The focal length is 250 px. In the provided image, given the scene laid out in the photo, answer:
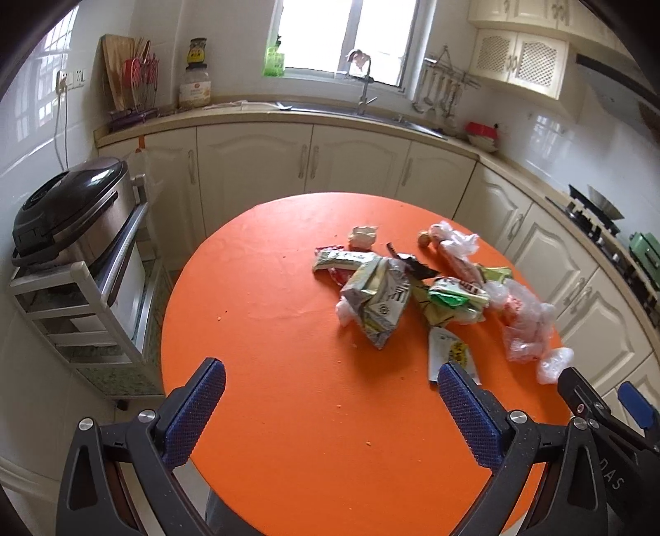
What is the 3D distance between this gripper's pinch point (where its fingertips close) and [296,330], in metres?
0.12

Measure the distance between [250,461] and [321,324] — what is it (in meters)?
0.15

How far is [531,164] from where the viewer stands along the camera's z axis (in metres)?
1.10

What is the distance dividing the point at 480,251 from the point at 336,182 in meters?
0.74

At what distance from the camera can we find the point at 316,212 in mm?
413

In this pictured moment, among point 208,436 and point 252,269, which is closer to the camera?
point 208,436

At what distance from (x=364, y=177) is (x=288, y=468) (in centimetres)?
107.9

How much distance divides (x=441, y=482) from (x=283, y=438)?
0.14 metres

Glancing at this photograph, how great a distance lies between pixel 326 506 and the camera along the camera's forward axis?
135mm

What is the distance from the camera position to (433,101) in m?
1.22

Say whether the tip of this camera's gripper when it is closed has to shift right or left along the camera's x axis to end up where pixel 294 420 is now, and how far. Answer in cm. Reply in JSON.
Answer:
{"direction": "left", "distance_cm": 2.9}

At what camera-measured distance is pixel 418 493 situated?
0.15 meters

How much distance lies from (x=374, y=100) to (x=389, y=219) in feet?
4.05

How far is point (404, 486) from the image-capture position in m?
0.15

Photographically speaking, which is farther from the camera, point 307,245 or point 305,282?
point 307,245

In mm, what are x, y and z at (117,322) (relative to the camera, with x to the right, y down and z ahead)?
(-460, 72, 405)

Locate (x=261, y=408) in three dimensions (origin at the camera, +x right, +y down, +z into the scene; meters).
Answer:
(-0.056, 0.096, 0.185)

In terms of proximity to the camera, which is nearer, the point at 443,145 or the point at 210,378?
the point at 210,378

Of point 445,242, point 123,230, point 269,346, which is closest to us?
point 269,346

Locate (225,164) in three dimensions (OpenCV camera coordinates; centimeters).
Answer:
(-40.3, -47.7, 84.0)

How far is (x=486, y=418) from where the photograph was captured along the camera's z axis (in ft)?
0.23

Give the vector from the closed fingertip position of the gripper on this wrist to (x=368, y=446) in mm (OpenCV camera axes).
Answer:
(30, 90, 44)

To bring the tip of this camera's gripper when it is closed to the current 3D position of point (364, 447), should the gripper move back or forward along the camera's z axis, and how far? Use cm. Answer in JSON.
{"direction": "forward", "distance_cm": 4.3}

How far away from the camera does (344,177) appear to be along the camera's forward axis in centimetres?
100.4

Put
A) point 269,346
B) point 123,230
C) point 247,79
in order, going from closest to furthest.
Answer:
point 269,346, point 123,230, point 247,79

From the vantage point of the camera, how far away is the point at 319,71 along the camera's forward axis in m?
1.05

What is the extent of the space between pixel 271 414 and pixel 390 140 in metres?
1.06
